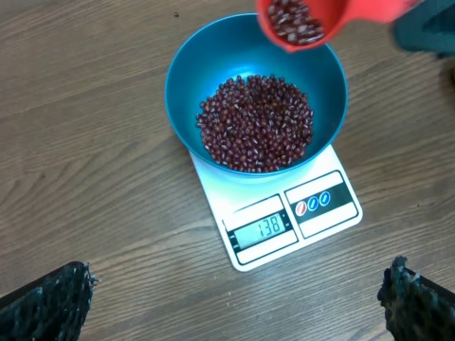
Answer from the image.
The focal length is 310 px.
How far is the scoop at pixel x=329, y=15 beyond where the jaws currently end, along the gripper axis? about 15.1 centimetres
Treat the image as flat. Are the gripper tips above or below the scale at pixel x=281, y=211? below
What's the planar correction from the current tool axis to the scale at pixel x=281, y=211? 4.3 centimetres right / 11.3 centimetres down
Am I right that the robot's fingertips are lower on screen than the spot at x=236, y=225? yes
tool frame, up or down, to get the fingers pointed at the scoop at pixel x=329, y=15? up
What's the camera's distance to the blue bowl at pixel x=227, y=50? about 33.1 centimetres
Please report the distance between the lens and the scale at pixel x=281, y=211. about 33.2 centimetres
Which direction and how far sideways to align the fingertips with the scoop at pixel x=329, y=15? 5.7 centimetres right
